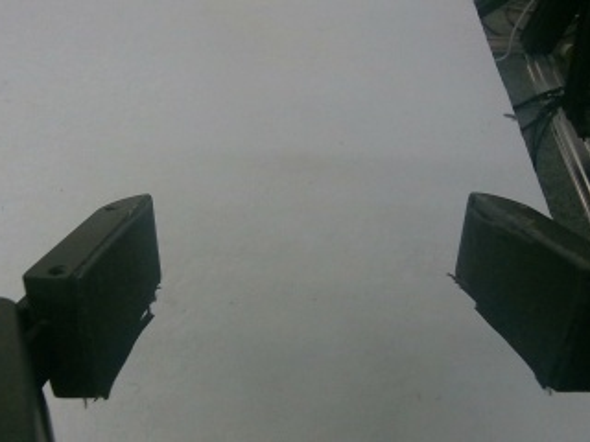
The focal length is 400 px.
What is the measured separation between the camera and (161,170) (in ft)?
0.571

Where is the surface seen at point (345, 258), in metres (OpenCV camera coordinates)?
(0.019, 0.014, 0.153)

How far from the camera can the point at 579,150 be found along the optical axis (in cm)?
127.2

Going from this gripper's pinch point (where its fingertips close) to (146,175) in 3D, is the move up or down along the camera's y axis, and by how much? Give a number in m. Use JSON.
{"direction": "up", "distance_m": 0.026}

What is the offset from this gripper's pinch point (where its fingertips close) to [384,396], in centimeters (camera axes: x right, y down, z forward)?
(2.4, 4.9, 1.5)

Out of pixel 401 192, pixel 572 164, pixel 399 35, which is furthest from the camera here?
pixel 572 164

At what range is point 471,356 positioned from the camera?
0.443 ft

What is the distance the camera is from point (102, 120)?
0.622ft

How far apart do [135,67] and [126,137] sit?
51 mm

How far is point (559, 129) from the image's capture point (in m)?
1.316

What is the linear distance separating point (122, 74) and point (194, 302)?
13.6cm

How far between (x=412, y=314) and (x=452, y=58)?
0.481 ft

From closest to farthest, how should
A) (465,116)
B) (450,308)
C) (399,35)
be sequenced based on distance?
(450,308), (465,116), (399,35)

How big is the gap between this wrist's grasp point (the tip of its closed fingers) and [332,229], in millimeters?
48

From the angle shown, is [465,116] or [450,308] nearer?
[450,308]

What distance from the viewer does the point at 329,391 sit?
0.421 feet

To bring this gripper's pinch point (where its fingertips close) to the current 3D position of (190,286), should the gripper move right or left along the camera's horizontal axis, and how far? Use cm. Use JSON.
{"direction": "left", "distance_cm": 4.3}

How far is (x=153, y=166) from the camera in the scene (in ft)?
0.575

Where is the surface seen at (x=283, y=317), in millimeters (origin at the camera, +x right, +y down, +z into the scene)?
(-4, 34, 141)

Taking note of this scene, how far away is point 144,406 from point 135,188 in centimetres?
8.7

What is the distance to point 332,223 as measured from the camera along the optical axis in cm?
16.1

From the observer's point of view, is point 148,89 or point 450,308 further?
point 148,89

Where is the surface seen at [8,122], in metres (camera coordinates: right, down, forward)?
(-0.140, -0.048, 0.189)

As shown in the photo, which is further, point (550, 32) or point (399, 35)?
point (550, 32)

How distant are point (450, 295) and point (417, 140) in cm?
7.4

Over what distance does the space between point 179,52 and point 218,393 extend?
0.583ft

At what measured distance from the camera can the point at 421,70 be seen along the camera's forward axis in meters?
0.211
